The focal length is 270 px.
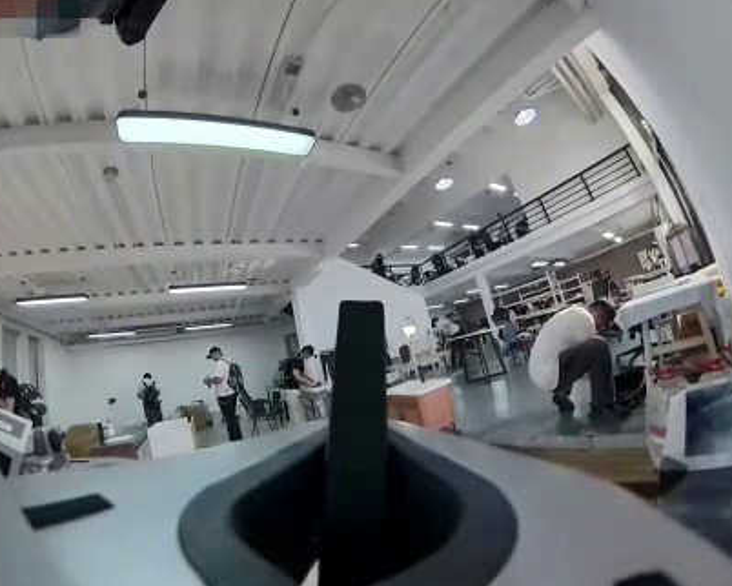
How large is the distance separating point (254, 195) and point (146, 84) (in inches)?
56.63

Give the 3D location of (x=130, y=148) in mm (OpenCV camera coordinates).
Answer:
(-1738, -1061, 1488)

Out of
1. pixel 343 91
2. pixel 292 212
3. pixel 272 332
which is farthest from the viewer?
pixel 272 332

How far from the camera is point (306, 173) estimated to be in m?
2.418

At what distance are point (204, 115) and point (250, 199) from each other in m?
1.355

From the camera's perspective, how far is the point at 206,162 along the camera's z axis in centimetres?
191.8

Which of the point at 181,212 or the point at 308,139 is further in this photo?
the point at 181,212

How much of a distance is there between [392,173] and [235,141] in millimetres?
1446

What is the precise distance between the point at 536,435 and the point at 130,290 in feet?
18.659

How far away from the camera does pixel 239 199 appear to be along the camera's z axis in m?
2.511

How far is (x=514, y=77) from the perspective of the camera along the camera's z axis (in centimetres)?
142.8

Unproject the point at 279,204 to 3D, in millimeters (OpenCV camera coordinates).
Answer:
(-933, -954, 2799)

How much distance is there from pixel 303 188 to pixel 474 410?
296.6 cm

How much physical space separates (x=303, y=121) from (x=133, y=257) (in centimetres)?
262.1

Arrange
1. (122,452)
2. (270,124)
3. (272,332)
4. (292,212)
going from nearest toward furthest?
(270,124) < (122,452) < (292,212) < (272,332)

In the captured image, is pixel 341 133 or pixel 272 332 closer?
pixel 341 133

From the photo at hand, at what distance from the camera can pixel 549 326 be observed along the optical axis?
6.239 feet

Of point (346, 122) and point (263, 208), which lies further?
point (263, 208)

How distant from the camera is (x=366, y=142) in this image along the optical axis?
2207mm

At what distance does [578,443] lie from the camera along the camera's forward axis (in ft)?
4.759

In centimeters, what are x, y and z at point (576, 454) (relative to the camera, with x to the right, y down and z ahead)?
(136.0, 104.8, 139.1)

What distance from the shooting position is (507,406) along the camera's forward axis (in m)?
2.553

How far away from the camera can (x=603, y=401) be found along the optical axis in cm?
151.0
